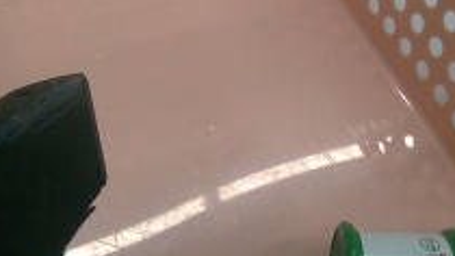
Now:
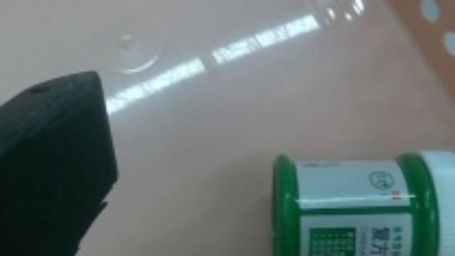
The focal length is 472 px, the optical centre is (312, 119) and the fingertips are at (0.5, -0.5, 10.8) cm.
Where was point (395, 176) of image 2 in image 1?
[441, 243]
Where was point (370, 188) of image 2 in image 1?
[421, 250]
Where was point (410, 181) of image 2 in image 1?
out of view
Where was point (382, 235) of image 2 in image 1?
out of view
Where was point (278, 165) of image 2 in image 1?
[342, 230]
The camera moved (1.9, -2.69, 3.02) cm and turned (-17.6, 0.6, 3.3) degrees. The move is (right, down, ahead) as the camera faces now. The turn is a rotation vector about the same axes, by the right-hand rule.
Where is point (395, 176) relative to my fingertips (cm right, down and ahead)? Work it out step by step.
Match in image 1: (441, 243)
Lens distortion: small
With the camera's turn undone = (441, 243) rotated by (17.6, -0.6, -3.3) degrees = (435, 88)
Disparity in y = 88 - 176 = -88 px
Pixels from centre = 88 - 119 = -31 px
Depth = (focal length * move down - pixels from centre * move ahead) / disparity = (472 * (-2.69) - (-31) * 3.02) / (-88) = (-1269.68 - (-93.62)) / (-88) = -1176.06 / (-88) = 13.4 cm
Right of the camera = (x - centre x) * depth / focal length = (395 - 312) * 13.4 / 472 = 2.4 cm
Down from the camera = (y - centre y) * depth / focal length = (176 - 119) * 13.4 / 472 = 1.6 cm
From the fingertips = (right, down, depth) - fingertips = (2.4, 1.6, 13.4) - (0.5, -0.5, 10.8) = (1.9, 2.1, 2.6) cm
Would closing now pinch that exact spot? no
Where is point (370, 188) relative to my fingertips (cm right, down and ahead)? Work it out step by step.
Match in image 1: (421, 250)
Lens distortion: small
With the camera's turn undone = (421, 250) rotated by (17.6, -0.6, -3.3) degrees = (415, 96)
Disparity in y = 96 - 188 = -92 px
Pixels from centre = 96 - 119 = -23 px
Depth = (focal length * move down - pixels from centre * move ahead) / disparity = (472 * (-2.69) - (-23) * 3.02) / (-92) = (-1269.68 - (-69.46)) / (-92) = -1200.22 / (-92) = 13.0 cm
Right of the camera = (x - centre x) * depth / focal length = (370 - 312) * 13.0 / 472 = 1.6 cm
Down from the camera = (y - centre y) * depth / focal length = (188 - 119) * 13.0 / 472 = 1.9 cm
From the fingertips = (right, down, depth) - fingertips = (1.6, 1.9, 13.0) - (0.5, -0.5, 10.8) = (1.1, 2.4, 2.2) cm
Would closing now pinch that exact spot? no
